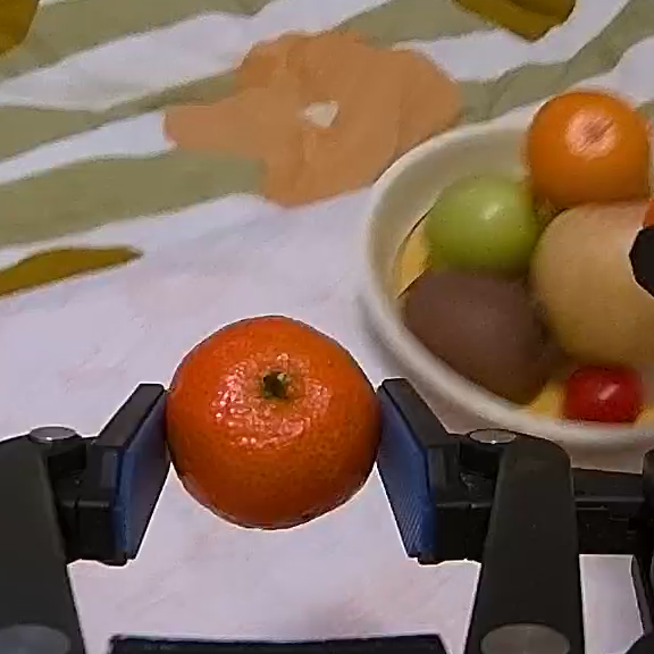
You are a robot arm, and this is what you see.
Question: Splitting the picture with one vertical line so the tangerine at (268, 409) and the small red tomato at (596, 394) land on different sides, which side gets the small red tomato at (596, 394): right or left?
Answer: right

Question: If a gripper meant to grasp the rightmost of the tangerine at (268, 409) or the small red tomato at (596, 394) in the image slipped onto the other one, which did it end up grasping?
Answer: the tangerine

